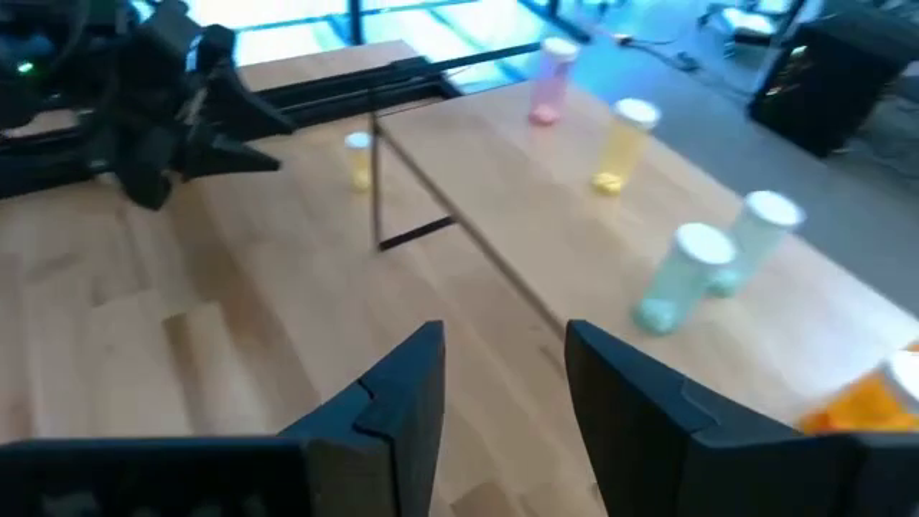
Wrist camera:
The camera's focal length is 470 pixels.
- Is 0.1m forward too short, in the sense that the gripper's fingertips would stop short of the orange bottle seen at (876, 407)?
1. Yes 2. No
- 2
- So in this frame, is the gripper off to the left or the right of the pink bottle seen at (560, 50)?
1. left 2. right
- 1
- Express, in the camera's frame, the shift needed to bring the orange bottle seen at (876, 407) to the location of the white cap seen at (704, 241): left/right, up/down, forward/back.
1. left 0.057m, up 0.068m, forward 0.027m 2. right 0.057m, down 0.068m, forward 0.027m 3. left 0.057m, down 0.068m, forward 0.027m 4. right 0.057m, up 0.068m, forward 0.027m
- 1
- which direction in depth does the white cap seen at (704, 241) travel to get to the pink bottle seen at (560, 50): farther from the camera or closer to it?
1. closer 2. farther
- 2
